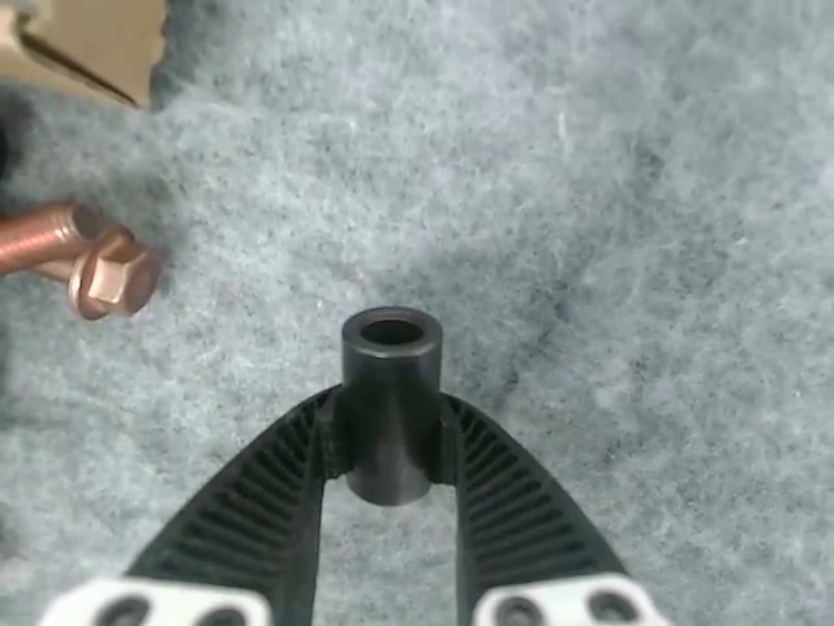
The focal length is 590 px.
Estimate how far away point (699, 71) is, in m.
0.13
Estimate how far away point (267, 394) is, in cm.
13.7
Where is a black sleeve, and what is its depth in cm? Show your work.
Location: (392, 450)
Edges: (385, 306), (392, 505)
Apparent size = √((392 − 385)² + (505 − 306)²) = 199 px
True size ≈ 4.1 cm
Depth = focal length × true size / apparent size = 590 × 4.1 / 199 = 12.2 cm
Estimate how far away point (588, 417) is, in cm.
14.1
